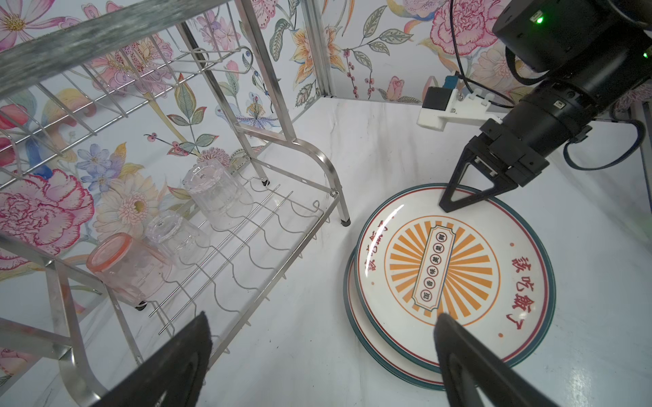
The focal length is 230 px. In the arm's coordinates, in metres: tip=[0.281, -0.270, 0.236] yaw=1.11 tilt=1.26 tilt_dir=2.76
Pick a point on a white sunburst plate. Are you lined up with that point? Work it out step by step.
White sunburst plate: pixel (463, 263)
Where the gripper would land if it went straight down: (368, 401)
Gap right in the image ≈ 0.134 m
Gap up in the image ≈ 0.110 m
Image right, in the arm's axes = (cos(yaw), sin(yaw)) = (cos(1.11), sin(1.11)) = (0.445, 0.896)
Image up, in the arm's axes = (-sin(yaw), cos(yaw)) = (-0.896, 0.445)
Move = gap right × image right + gap up × image up = 0.134 × (0.445, 0.896) + 0.110 × (-0.896, 0.445) = (-0.039, 0.169) m
Target = tip + move = (0.281, -0.270) + (-0.039, 0.169) = (0.242, -0.101) m
Distance to move = √((-0.039)² + 0.169²) = 0.173 m
Lined up (within 0.02 m)? 0.173 ≥ 0.02, so no
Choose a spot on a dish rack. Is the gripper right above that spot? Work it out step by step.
Dish rack: pixel (286, 218)
Where the gripper would land if it went straight down: (368, 401)
Gap right in the image ≈ -0.121 m
Gap up in the image ≈ 0.267 m
Image right, in the arm's axes = (cos(yaw), sin(yaw)) = (cos(1.11), sin(1.11)) = (0.445, 0.896)
Image up, in the arm's axes = (-sin(yaw), cos(yaw)) = (-0.896, 0.445)
Move = gap right × image right + gap up × image up = -0.121 × (0.445, 0.896) + 0.267 × (-0.896, 0.445) = (-0.293, 0.010) m
Target = tip + move = (0.281, -0.270) + (-0.293, 0.010) = (-0.012, -0.260) m
Distance to move = √((-0.293)² + 0.010²) = 0.293 m
Lined up (within 0.02 m)? 0.293 ≥ 0.02, so no
